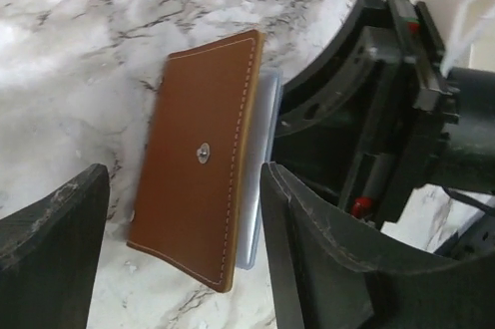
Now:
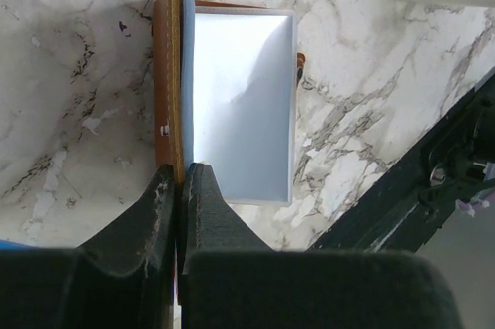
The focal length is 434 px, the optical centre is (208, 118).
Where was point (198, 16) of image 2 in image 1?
hidden
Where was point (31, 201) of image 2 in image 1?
hidden
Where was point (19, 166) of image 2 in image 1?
hidden
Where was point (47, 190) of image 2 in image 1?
hidden
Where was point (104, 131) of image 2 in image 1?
[119, 236]
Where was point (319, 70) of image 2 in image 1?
hidden
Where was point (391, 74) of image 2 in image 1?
hidden
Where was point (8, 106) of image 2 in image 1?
hidden
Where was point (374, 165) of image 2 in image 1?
hidden
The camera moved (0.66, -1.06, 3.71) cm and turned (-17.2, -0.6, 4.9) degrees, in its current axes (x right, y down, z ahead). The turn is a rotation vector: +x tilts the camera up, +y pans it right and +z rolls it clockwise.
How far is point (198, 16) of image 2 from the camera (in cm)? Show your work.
Match in image 1: hidden, so can't triangulate
Depth: about 19.2 cm
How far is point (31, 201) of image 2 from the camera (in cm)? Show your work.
Match in image 1: hidden, so can't triangulate
Depth: about 18.9 cm
